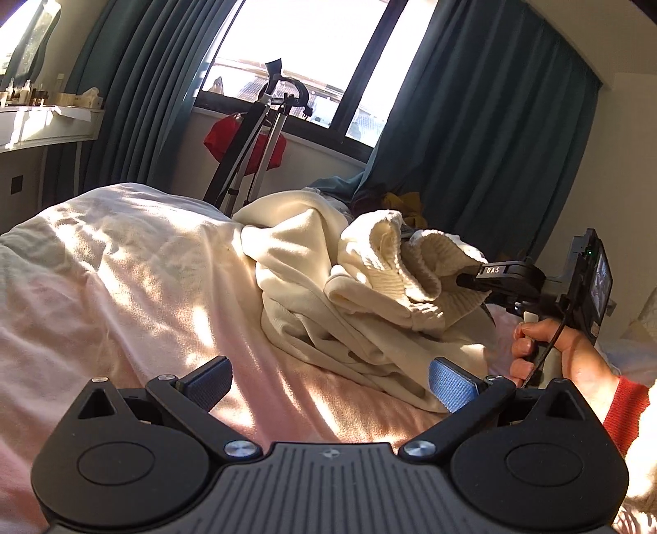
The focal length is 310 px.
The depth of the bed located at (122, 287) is 24.3 centimeters.
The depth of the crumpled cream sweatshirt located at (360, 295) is 31.1 centimeters.
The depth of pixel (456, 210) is 160.6 centimeters.
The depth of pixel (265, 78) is 133.7 centimeters.
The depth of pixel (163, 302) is 25.9 centimeters.
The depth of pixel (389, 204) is 125.6 centimeters.
